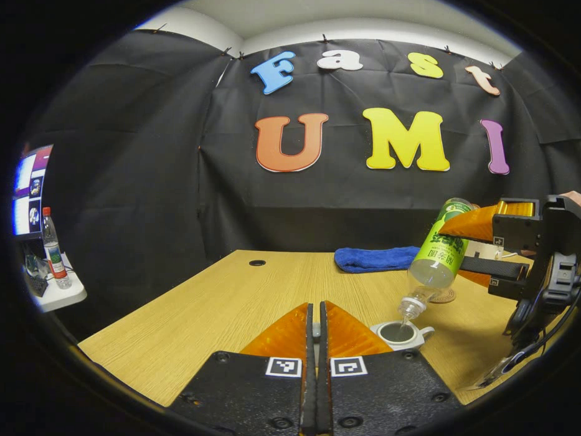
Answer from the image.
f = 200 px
Please identify which of the teapot located at x=399, y=334 and pixel x=254, y=333 is nearest the camera.

the teapot located at x=399, y=334

How much distance separates the camera from pixel x=289, y=322, in m?

approximately 0.111 m

What's the camera depth reading for pixel x=254, y=91, in m?

approximately 0.771 m

distance camera pixel x=169, y=242
Use m.

approximately 0.698 m

Any idea how far the teapot located at x=399, y=334 is from pixel x=289, y=322, in m?

approximately 0.142 m

